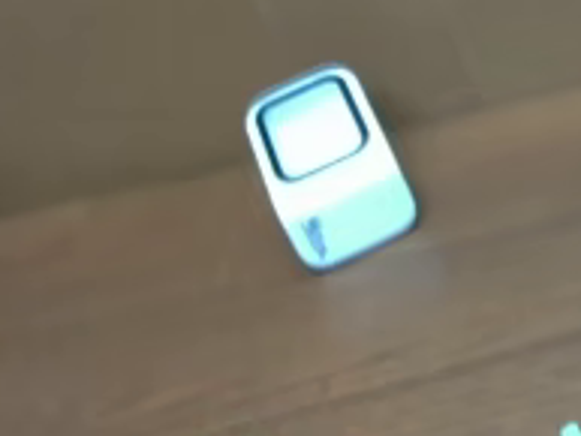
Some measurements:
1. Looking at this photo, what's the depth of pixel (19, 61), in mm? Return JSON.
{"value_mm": 888}
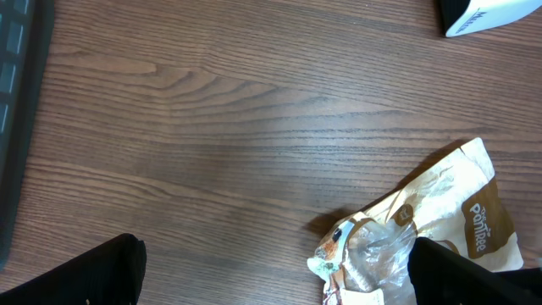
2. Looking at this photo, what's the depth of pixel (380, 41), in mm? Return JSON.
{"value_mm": 296}
